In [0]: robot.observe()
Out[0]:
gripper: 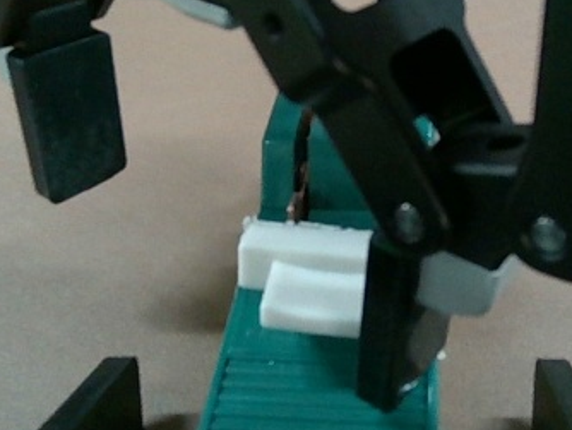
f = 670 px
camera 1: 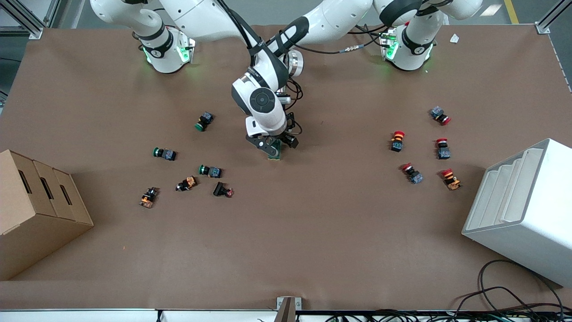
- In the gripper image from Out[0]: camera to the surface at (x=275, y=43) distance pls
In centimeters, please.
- 8.8 centimetres
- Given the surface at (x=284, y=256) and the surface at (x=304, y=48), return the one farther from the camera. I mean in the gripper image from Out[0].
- The surface at (x=284, y=256)
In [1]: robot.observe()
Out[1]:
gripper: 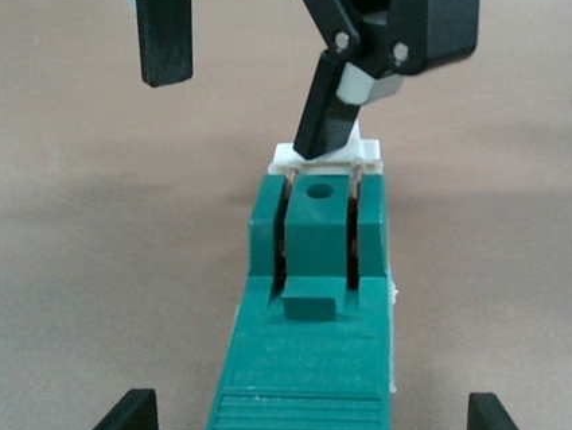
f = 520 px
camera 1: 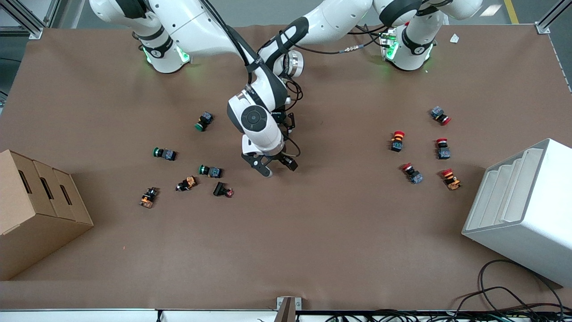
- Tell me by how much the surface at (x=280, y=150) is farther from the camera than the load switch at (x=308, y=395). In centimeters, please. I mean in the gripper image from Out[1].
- 7.5 centimetres
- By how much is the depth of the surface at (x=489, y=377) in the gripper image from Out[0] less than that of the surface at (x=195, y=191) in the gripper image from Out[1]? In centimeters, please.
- 10.2 centimetres
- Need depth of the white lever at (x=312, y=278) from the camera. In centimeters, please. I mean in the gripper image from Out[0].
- 12.5 centimetres
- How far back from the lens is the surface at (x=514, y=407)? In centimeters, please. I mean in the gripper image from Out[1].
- 14.9 centimetres
